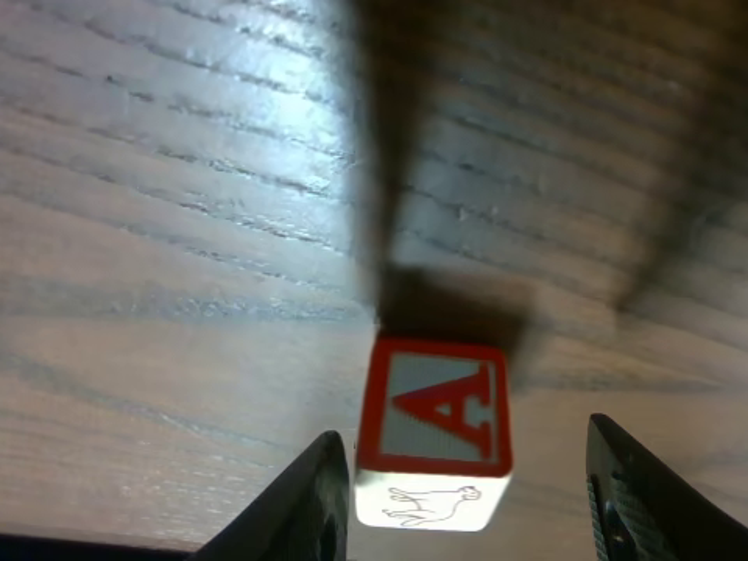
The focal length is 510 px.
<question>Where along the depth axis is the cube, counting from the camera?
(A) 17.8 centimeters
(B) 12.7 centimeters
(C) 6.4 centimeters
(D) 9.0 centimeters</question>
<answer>(D)</answer>
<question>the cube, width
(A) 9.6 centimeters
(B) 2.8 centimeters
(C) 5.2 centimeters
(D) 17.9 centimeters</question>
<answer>(B)</answer>
